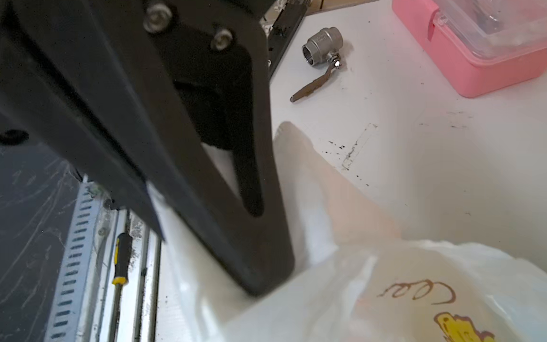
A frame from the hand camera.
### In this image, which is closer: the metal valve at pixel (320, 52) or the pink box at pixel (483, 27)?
the pink box

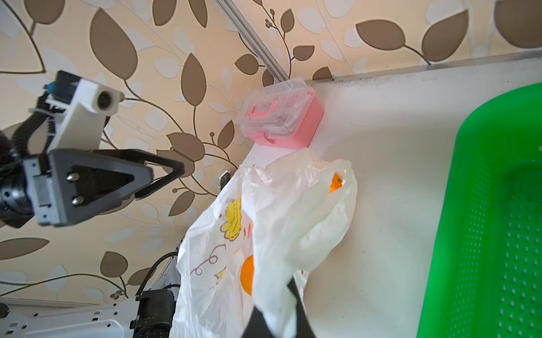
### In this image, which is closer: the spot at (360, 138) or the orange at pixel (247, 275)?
the orange at pixel (247, 275)

